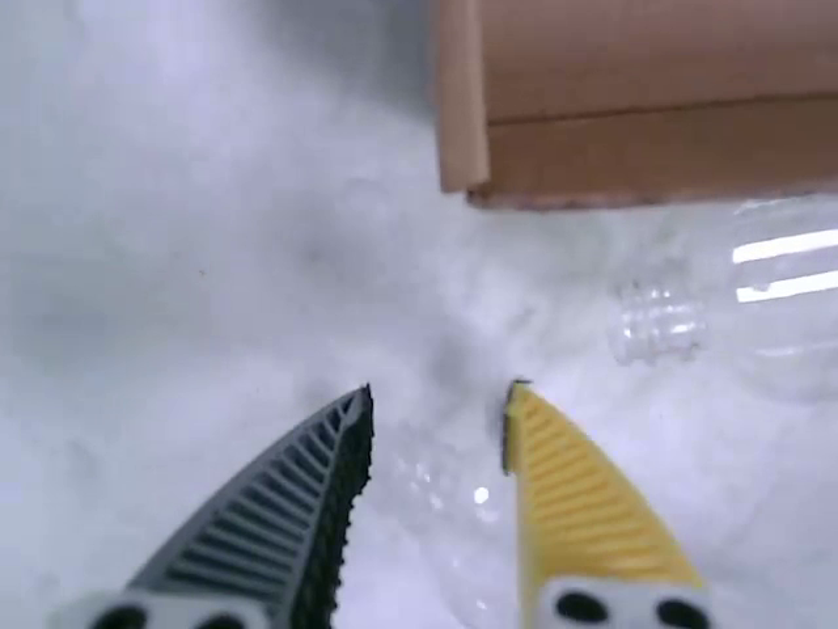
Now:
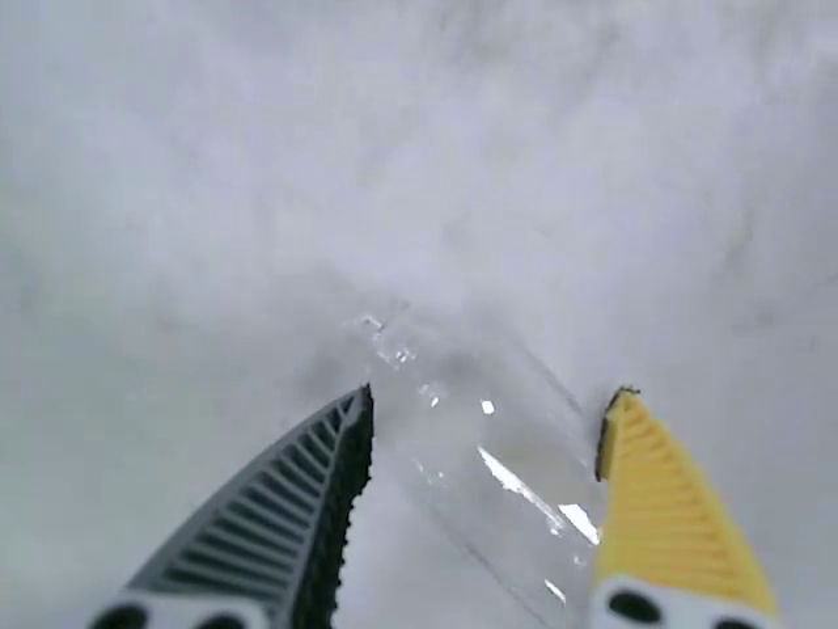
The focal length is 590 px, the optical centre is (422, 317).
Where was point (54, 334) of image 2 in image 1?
[111, 518]
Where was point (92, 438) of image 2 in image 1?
hidden
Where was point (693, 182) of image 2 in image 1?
[727, 470]
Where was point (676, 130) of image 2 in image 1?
[723, 427]
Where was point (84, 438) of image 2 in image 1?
hidden
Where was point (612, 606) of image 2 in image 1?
on the gripper
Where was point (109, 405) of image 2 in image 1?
hidden
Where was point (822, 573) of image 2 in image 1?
out of view
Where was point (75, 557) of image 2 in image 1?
out of view
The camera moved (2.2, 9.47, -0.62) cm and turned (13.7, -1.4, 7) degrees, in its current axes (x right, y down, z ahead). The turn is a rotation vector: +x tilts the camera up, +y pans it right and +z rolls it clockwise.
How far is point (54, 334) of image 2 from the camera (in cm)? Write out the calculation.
Same point in image 1: (111, 518)
Lens distortion: small
With the camera's turn undone = (111, 518) rotated by (-13.7, 1.4, -7) degrees = (129, 731)
Parallax in y = 731 - 334 = 397 px
Pixels from centre = 731 - 317 = 414 px
Depth = (focal length · move down - pixels from centre · move ahead) / parallax = (590 · 9.47 - 414 · (-0.62)) / 397 = (5587.3 - (-256.68)) / 397 = 5843.98 / 397 = 14.7 cm
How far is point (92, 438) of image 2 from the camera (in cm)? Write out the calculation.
Same point in image 1: hidden, so can't triangulate
Depth by eye ≈ 15.3 cm
